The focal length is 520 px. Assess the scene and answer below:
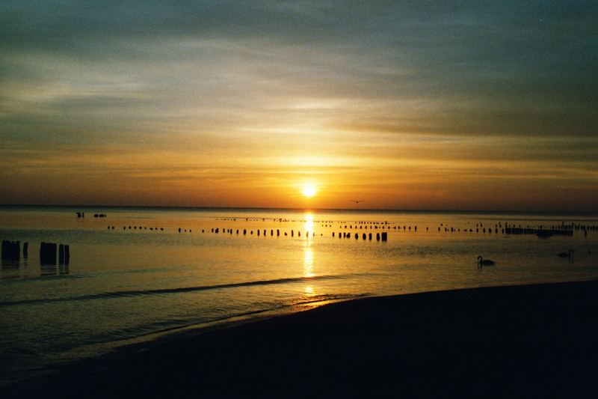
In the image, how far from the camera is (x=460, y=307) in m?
16.9

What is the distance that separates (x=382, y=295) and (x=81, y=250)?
1245 inches

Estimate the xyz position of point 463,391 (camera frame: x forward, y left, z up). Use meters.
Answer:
(8.59, -2.72, -3.18)

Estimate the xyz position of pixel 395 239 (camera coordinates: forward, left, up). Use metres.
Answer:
(67.44, -12.58, -5.25)

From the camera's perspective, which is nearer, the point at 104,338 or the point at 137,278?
the point at 104,338

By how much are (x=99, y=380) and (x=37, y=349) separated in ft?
13.9

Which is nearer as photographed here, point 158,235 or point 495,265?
point 495,265

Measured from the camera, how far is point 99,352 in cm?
1317

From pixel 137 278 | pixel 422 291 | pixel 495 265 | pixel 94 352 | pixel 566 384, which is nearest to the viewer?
pixel 566 384

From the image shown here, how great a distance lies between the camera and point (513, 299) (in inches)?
733

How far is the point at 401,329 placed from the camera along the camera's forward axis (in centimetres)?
1347

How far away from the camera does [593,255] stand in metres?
45.2

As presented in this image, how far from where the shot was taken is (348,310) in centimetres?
1723

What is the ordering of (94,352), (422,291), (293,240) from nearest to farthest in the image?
(94,352)
(422,291)
(293,240)

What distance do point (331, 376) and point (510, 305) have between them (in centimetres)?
992

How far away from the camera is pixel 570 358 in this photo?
33.4 feet

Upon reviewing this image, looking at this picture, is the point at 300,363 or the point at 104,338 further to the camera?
the point at 104,338

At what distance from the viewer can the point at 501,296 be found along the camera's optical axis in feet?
64.1

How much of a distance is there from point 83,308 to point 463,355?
14210 millimetres

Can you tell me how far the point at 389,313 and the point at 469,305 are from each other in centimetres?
309

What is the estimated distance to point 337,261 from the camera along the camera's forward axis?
3959 cm

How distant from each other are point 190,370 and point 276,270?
22.5 m

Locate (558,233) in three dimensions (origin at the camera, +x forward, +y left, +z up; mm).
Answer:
(77875, -38883, -5050)
